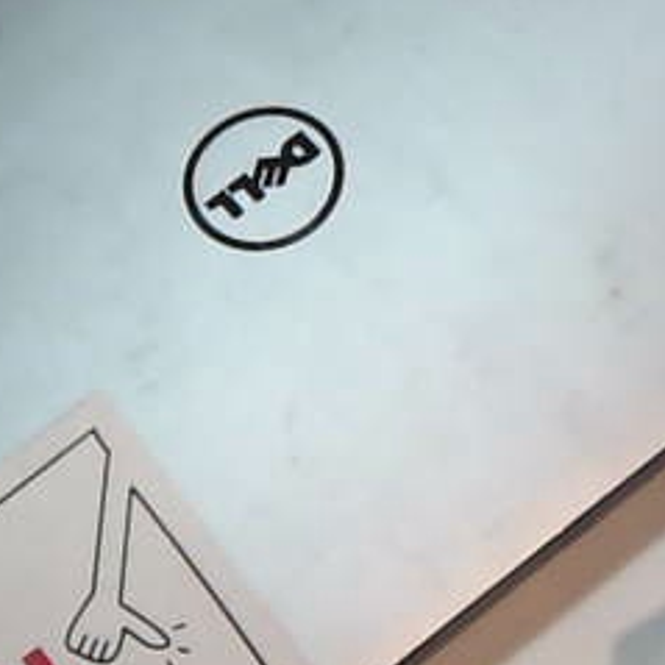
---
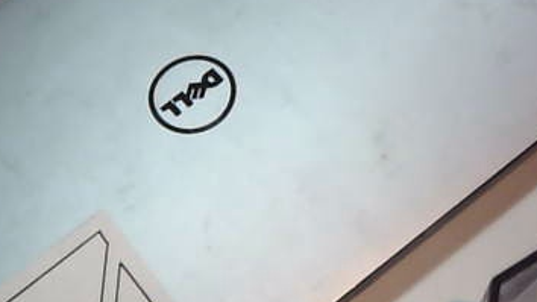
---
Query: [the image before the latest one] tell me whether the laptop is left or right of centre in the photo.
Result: left
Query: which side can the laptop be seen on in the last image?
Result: left
